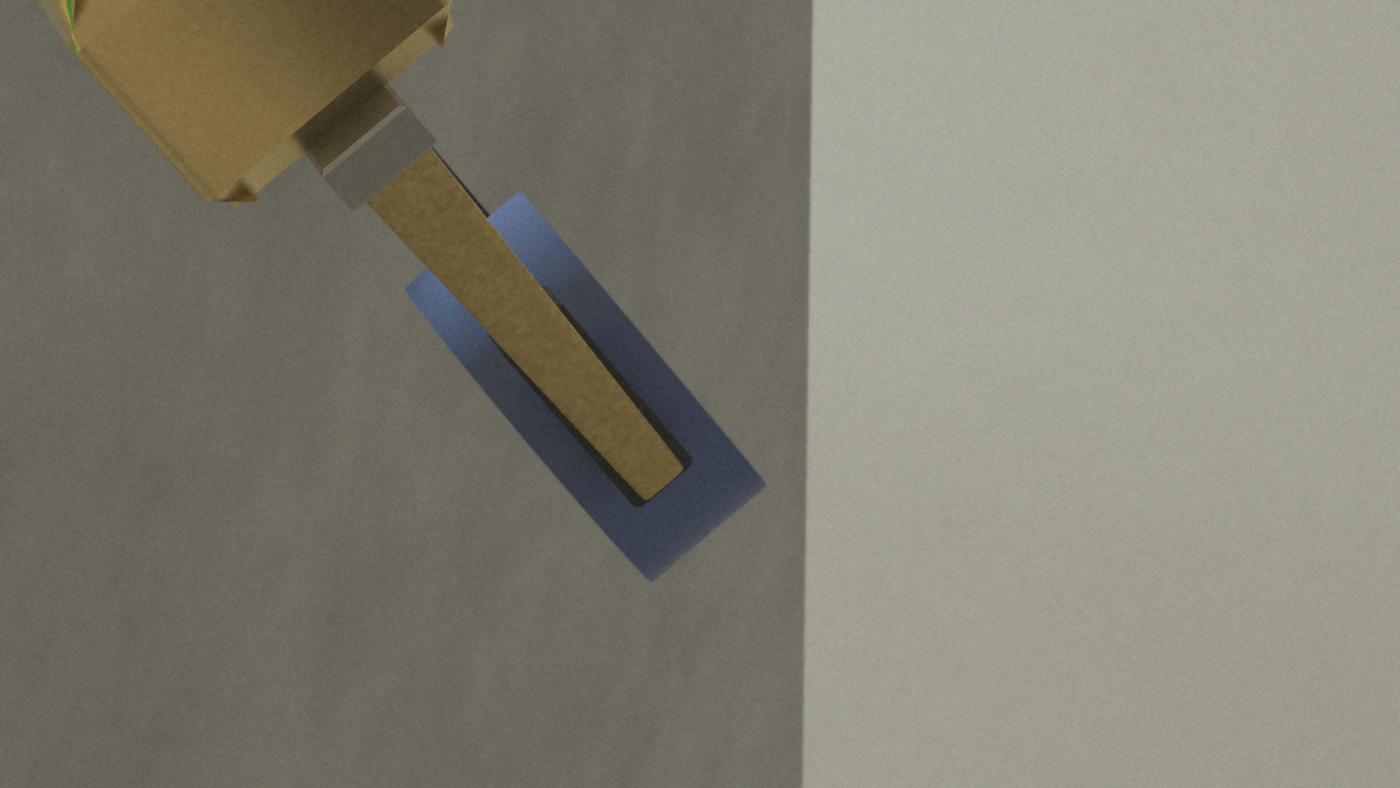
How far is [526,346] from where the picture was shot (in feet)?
1.506

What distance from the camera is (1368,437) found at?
193.0 centimetres

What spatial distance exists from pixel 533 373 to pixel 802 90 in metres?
0.676

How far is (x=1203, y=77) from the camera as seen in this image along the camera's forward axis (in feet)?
7.036

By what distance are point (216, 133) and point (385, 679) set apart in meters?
0.536

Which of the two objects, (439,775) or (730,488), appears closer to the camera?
(730,488)

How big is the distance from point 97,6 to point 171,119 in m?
0.014

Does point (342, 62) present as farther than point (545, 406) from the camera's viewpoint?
No

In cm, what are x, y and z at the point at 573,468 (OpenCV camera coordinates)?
(-1.5, 0.9, 48.3)

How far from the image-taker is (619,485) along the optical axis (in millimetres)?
477

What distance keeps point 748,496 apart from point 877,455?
1.424m

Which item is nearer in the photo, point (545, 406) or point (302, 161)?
point (545, 406)

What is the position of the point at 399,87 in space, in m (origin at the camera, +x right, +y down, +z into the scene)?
(-0.064, -0.065, 0.854)

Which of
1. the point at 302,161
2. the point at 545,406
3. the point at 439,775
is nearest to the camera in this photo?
the point at 545,406

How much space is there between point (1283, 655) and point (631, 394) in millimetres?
1380

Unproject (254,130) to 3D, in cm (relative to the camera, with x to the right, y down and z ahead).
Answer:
(-4.6, -2.7, 41.0)

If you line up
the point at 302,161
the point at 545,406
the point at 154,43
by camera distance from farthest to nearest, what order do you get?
the point at 302,161
the point at 545,406
the point at 154,43

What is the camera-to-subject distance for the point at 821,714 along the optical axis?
1795 millimetres

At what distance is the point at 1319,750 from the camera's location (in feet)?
5.827

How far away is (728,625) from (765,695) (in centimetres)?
6.6

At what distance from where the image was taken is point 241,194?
1.362ft

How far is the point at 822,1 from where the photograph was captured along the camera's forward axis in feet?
7.214

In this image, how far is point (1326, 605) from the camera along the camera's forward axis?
1.844 m
